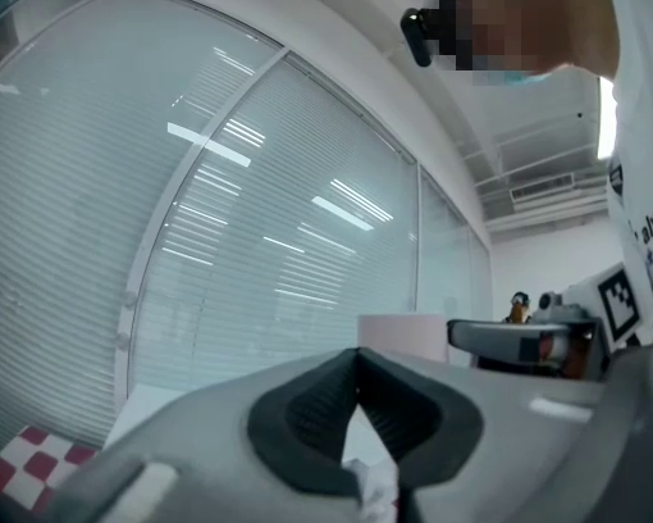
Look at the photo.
Any idea how far point 199,148 is from point 396,124 in cm? -> Around 137.3 cm, point to point.
Compared with point 324,217, is point 370,246 farther from the camera? Yes or no? -> yes
Please report the distance between the lens and point 316,313. Measure in cm. -> Somewhere near 68.7 cm.
Give me the range from the camera to point 199,148. Measure in cm. -> Approximately 50.1 cm.
